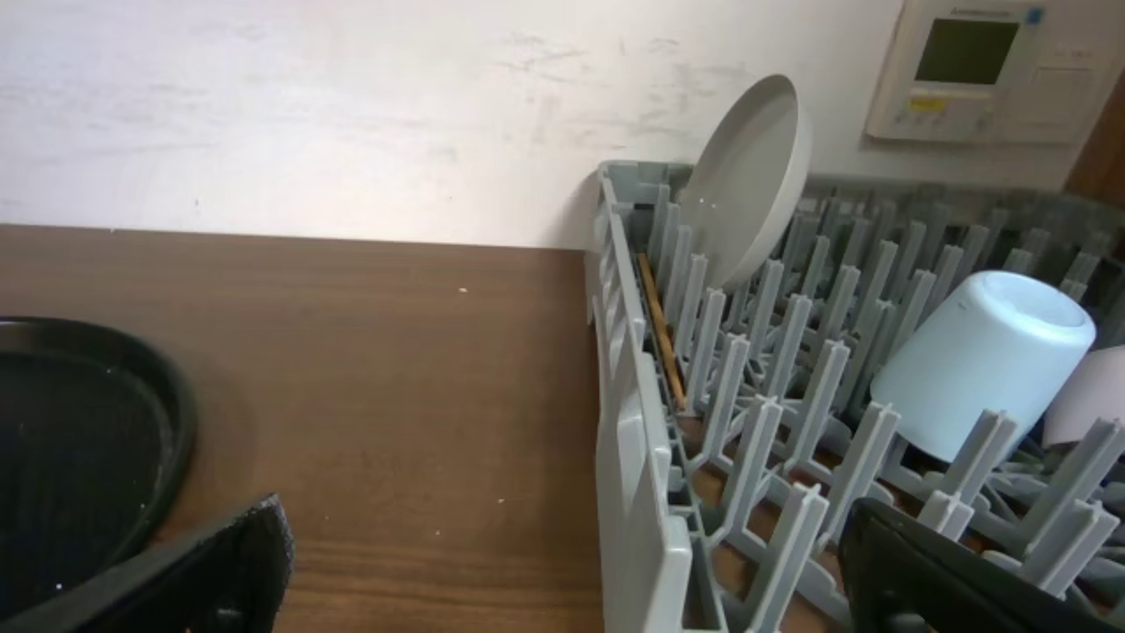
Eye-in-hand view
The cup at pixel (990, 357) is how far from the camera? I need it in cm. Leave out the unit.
26.8

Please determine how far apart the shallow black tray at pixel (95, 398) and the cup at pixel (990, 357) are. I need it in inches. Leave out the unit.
20.2

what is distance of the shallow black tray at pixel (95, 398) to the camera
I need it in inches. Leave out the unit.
14.3

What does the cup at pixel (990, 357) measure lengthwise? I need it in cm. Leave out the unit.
10.2

